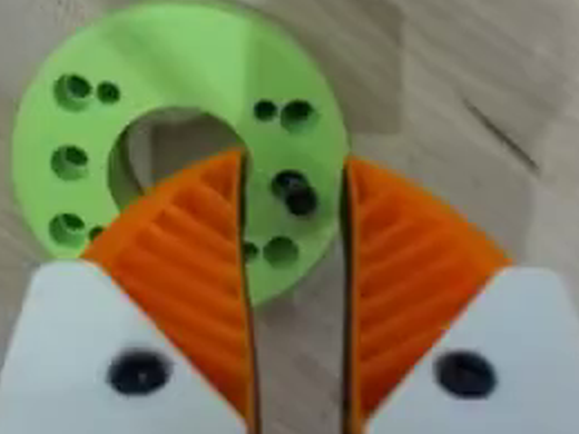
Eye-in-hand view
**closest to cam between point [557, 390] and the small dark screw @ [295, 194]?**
Point [557, 390] is closer to the camera.

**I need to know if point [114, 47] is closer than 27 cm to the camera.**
Yes

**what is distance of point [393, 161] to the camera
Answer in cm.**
Maybe 23.2 cm.

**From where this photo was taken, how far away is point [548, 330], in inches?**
5.6 in.

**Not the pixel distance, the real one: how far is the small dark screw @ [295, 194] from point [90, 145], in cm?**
About 5.5 cm apart.

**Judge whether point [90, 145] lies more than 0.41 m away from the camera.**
No

